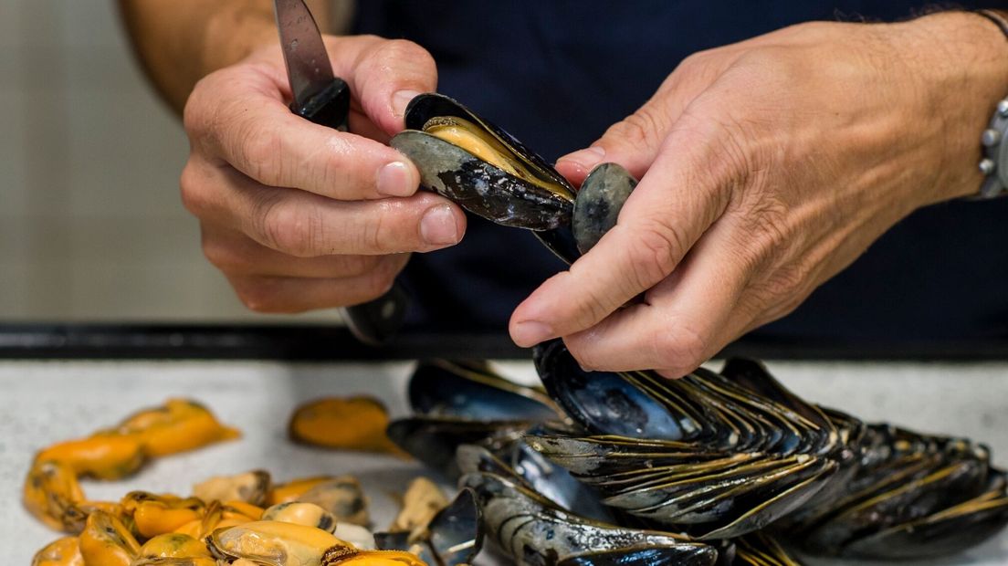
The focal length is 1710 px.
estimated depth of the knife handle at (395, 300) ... 60.5 centimetres
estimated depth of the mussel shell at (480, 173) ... 47.3 centimetres
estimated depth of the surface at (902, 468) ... 54.5 centimetres
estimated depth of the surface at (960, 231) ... 72.8 centimetres
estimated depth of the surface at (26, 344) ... 65.8 centimetres
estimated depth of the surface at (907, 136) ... 54.7 centimetres
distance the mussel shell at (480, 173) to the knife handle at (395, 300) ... 14.1 centimetres
